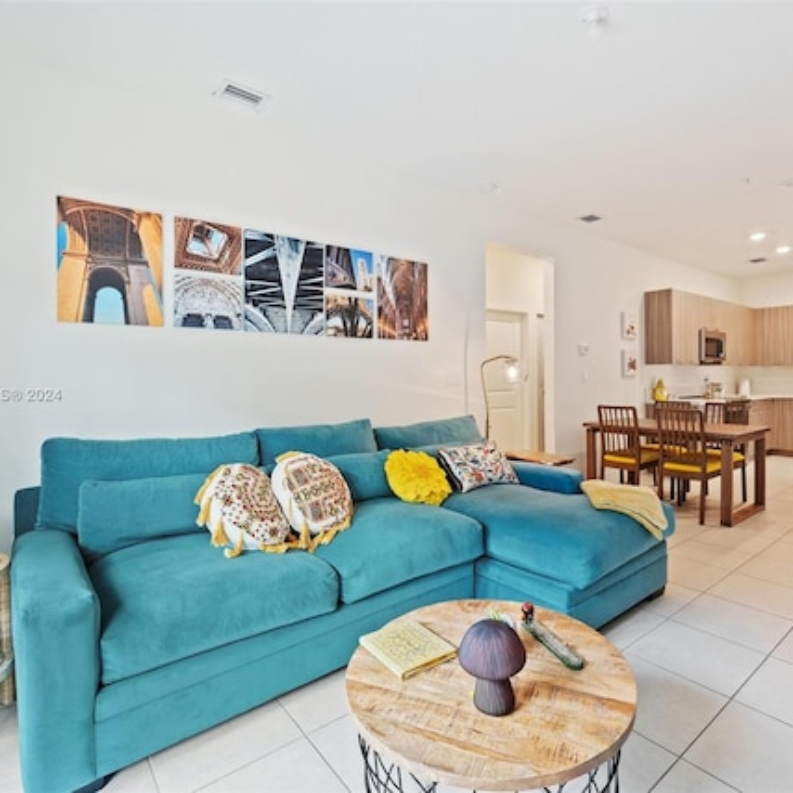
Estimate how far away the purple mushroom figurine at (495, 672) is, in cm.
117.4
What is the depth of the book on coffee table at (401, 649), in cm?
147.0
